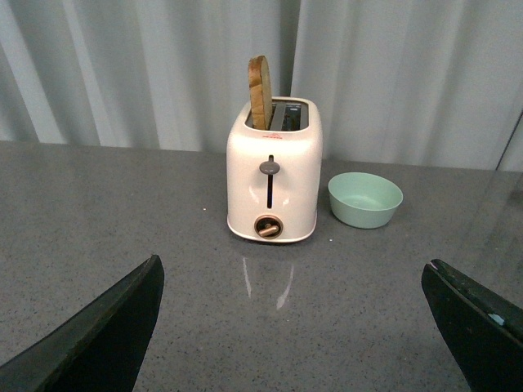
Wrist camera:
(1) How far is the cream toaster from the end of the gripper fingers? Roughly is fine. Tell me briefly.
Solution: From the end effector fingertips to the cream toaster it is 29 cm.
